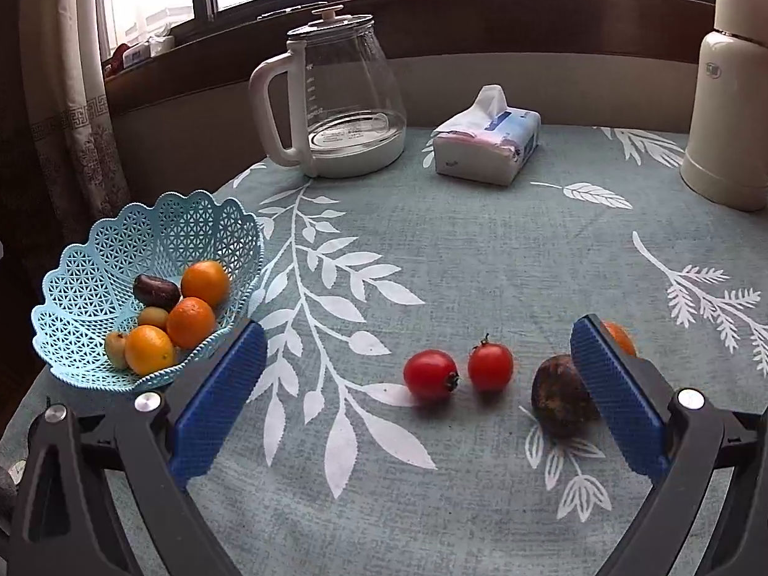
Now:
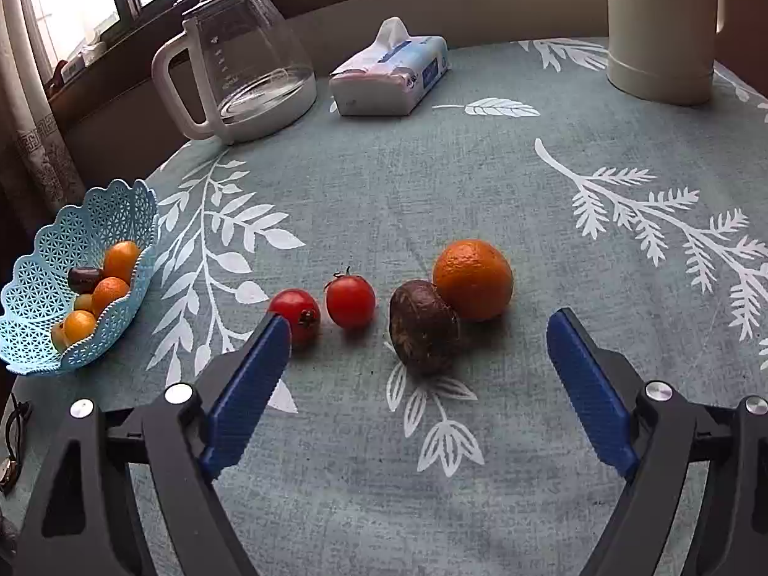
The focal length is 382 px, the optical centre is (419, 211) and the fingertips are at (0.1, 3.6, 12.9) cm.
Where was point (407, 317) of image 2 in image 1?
[566, 387]
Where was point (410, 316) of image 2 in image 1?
[570, 386]
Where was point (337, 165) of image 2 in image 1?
[448, 227]
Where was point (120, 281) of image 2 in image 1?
[204, 303]
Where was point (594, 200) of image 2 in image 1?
[684, 294]
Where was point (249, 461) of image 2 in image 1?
[381, 515]
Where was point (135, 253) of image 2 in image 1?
[222, 276]
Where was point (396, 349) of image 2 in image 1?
[536, 413]
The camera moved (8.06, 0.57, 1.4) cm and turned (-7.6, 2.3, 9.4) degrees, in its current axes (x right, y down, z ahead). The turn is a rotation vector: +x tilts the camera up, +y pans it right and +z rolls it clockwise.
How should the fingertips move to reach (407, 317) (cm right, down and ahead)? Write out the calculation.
In image 1: (566, 387)
Lens distortion: too large to triangulate
Estimated depth ~ 16.2 cm
Right of the camera = (x - centre x) * depth / focal length = (407 - 419) * 16.2 / 382 = -0.5 cm
Down from the camera = (y - centre y) * depth / focal length = (317 - 211) * 16.2 / 382 = 4.5 cm
Offset = (right, down, depth) - fingertips = (-0.5, 4.5, 16.2) - (0.1, 3.6, 12.9) = (-0.6, 0.9, 3.3) cm
Would closing now pinch that exact spot? no
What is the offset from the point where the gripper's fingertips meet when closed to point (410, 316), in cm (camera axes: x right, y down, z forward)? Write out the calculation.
In image 1: (570, 386)
Lens distortion: too large to triangulate
Estimated depth ~ 16.2 cm
Right of the camera = (x - centre x) * depth / focal length = (410 - 419) * 16.2 / 382 = -0.4 cm
Down from the camera = (y - centre y) * depth / focal length = (316 - 211) * 16.2 / 382 = 4.5 cm
Offset = (right, down, depth) - fingertips = (-0.4, 4.5, 16.2) - (0.1, 3.6, 12.9) = (-0.5, 0.9, 3.3) cm
Would closing now pinch that exact spot? no
